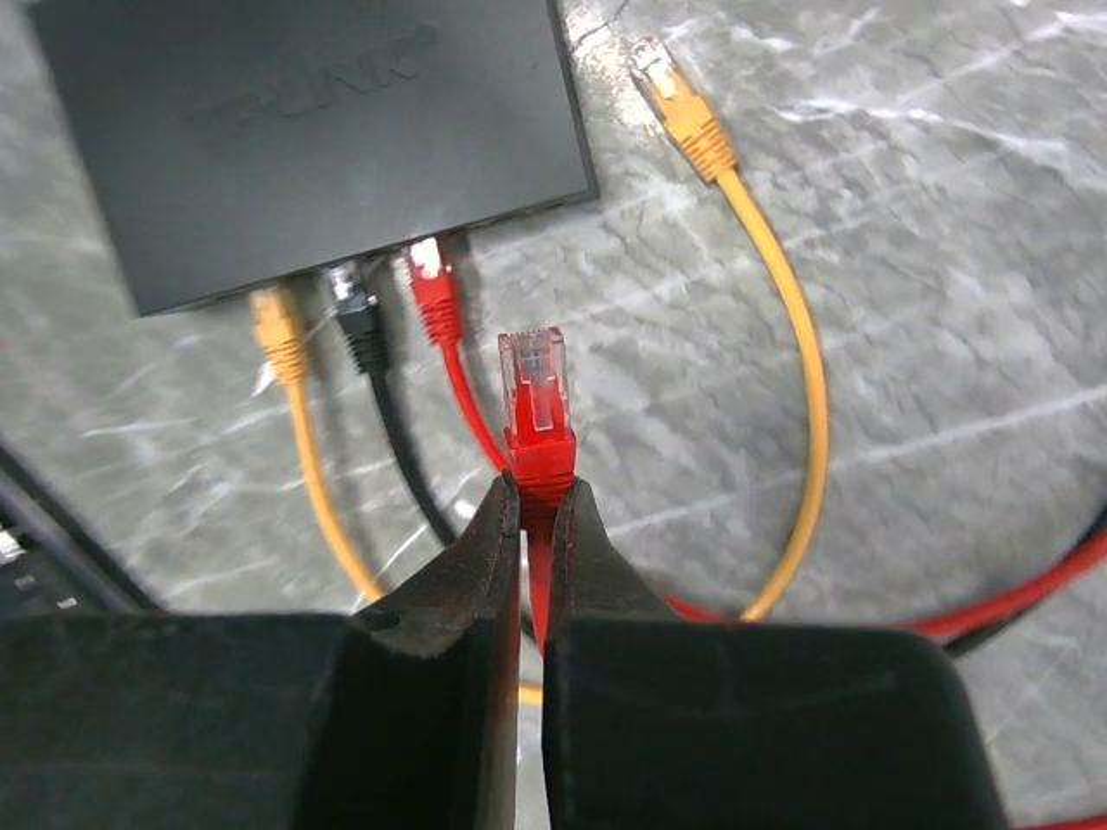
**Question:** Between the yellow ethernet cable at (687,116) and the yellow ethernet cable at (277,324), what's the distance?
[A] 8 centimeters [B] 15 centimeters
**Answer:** [B] 15 centimeters

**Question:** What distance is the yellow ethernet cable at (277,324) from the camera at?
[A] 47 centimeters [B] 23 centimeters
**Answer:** [B] 23 centimeters

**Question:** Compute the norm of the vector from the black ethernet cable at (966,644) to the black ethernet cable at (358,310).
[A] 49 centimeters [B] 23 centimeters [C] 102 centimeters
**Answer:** [B] 23 centimeters

